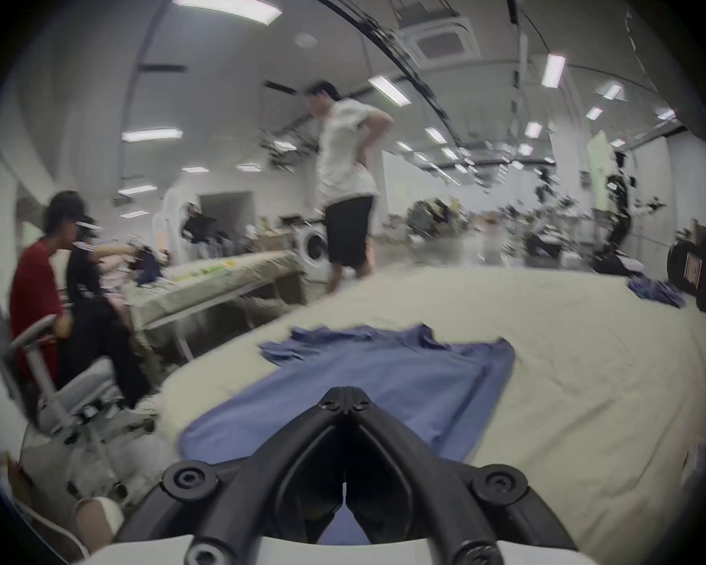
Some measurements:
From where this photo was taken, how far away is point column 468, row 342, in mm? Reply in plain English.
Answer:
Approximately 390 mm.
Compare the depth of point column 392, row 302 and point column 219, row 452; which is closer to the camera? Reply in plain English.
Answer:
Point column 219, row 452 is in front.
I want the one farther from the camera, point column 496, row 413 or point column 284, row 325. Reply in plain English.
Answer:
It would be point column 284, row 325.
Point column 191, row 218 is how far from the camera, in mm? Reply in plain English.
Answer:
The depth is 3109 mm.
